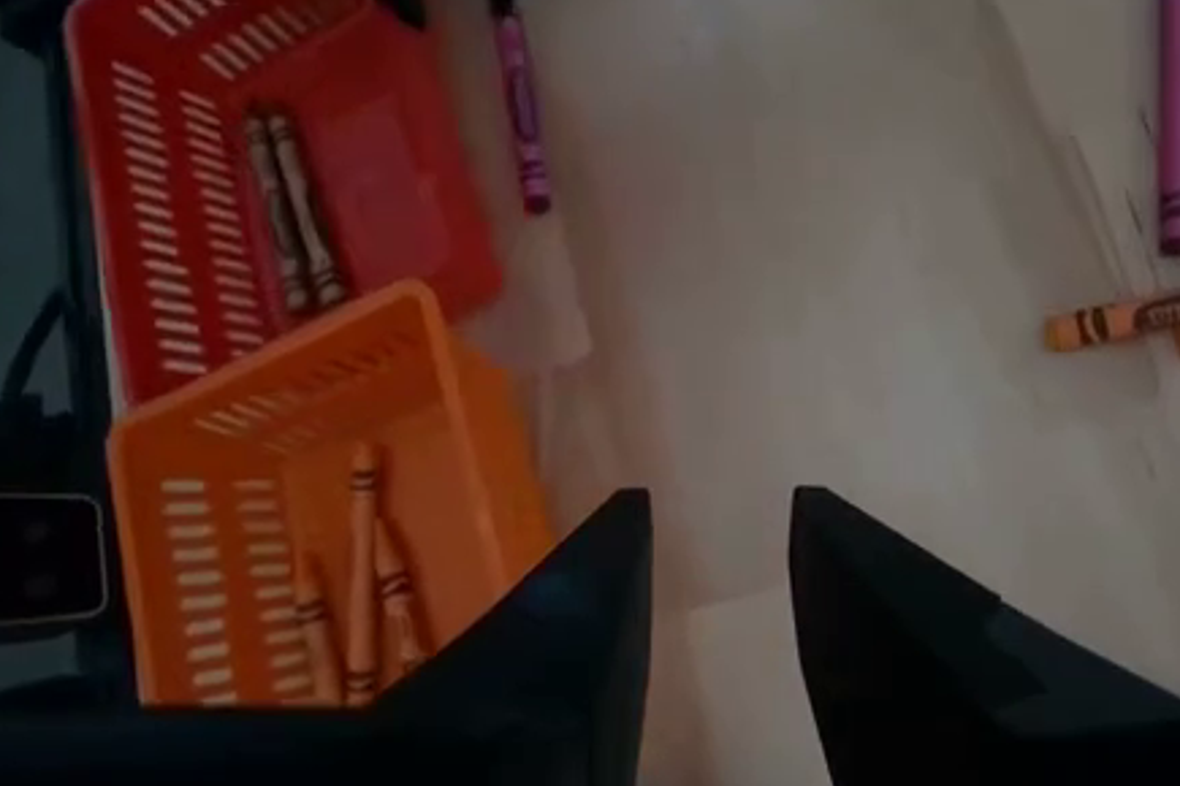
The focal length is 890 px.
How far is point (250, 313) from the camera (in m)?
0.30
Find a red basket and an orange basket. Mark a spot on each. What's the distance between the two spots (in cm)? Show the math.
Red basket: at (237, 23), depth ≈ 30.9 cm
Orange basket: at (231, 448), depth ≈ 27.2 cm
Difference across the image ≈ 14.7 cm
Depth difference = 30.9 − 27.2 = 3.7 cm
Straight-line distance = √(difference across the image² + depth difference²) = √(14.7² + 3.7²) = 15.2 cm
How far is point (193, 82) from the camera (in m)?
0.32
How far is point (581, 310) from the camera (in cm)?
27.1
